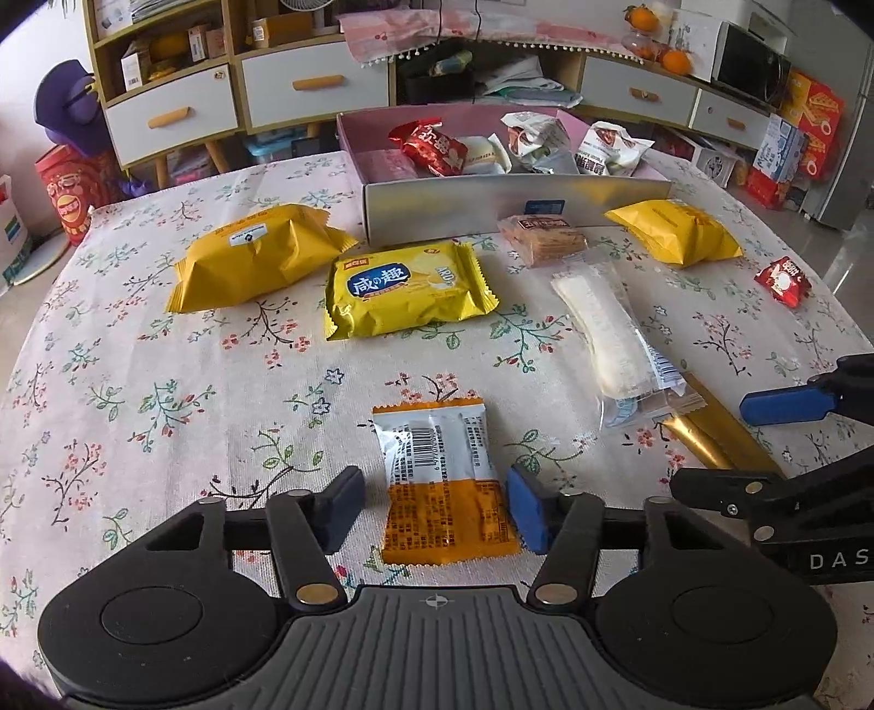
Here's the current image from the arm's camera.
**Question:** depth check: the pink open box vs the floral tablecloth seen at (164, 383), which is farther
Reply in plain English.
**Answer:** The pink open box, it's more distant.

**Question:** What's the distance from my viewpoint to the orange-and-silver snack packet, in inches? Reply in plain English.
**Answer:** 6.0 inches or so.

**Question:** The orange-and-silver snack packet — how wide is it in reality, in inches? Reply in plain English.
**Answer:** That'd be about 1.7 inches.

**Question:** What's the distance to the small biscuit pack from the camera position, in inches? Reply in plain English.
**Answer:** 9.3 inches or so.

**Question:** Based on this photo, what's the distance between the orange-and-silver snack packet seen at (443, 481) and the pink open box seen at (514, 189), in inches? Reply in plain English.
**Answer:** ~7.7 inches

